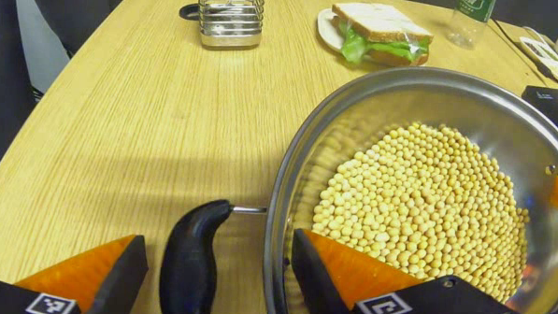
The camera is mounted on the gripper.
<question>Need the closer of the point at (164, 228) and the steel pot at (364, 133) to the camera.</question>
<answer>point at (164, 228)</answer>
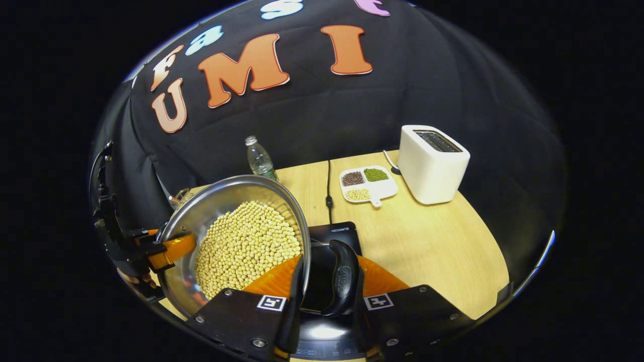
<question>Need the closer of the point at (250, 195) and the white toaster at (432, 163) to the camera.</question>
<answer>point at (250, 195)</answer>
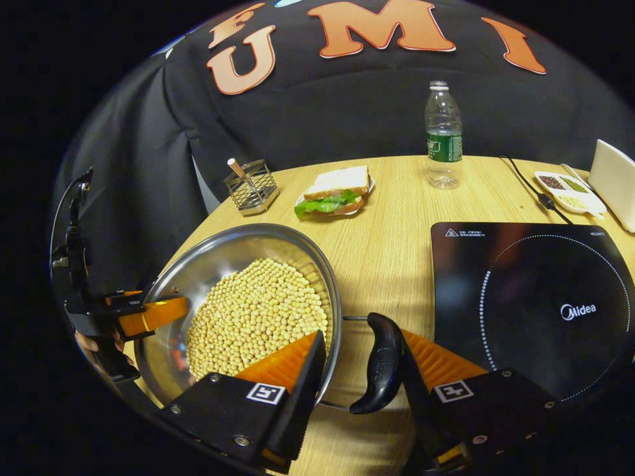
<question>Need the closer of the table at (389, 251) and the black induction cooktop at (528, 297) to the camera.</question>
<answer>black induction cooktop</answer>
